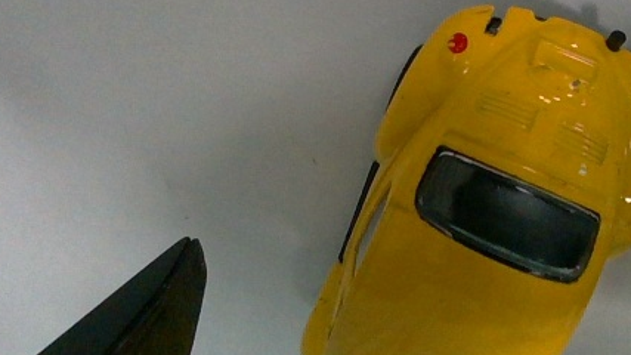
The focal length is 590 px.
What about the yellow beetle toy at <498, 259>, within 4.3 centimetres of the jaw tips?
Yes
